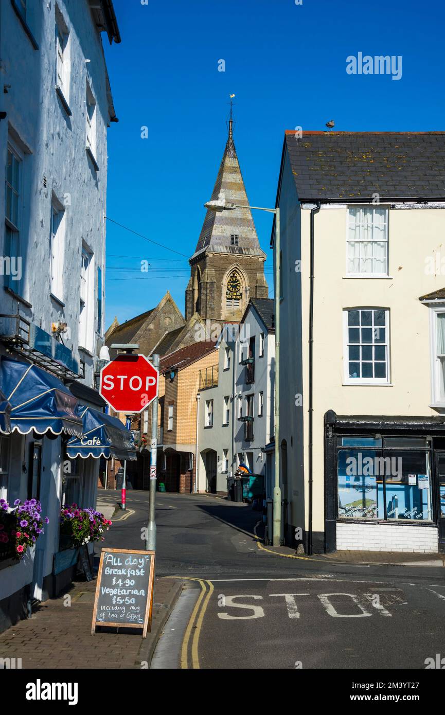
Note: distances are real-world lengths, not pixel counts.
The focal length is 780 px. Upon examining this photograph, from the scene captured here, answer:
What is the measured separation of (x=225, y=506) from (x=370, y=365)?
17969 millimetres

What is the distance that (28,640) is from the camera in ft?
29.8

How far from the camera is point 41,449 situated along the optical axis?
1174cm

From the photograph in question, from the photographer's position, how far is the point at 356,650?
8.91 meters

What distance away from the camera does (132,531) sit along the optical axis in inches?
960

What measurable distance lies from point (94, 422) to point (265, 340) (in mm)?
27450

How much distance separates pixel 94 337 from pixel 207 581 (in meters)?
5.48

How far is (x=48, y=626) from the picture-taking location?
1007 cm

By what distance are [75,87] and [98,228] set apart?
3.52m

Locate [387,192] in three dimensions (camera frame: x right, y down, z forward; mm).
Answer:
(4661, -4653, 22078)

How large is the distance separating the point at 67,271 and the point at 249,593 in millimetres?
6450

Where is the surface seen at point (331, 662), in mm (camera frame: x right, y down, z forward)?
(1156, 3250, 8328)

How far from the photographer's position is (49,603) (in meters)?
11.9

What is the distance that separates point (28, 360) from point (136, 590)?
334cm

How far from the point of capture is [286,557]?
19.7 meters

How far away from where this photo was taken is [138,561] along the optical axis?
391 inches

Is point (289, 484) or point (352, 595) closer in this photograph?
point (352, 595)

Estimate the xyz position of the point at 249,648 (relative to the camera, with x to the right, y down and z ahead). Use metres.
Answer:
(0.32, 3.42, 9.17)

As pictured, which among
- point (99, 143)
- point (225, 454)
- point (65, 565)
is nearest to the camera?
point (65, 565)

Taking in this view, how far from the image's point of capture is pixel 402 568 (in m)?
18.2
